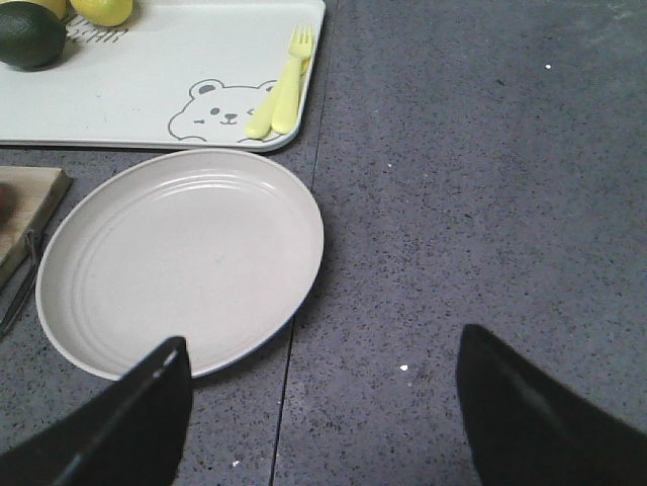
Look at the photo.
left or right from the gripper to the plate @ x=198, y=245: left
fingertip-to-cutting board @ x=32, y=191 lateral offset: 0.24 meters to the left
jaw tips to the plate @ x=198, y=245 forward along the approach axis: 0.25 meters
lens-to-cutting board distance: 0.41 meters
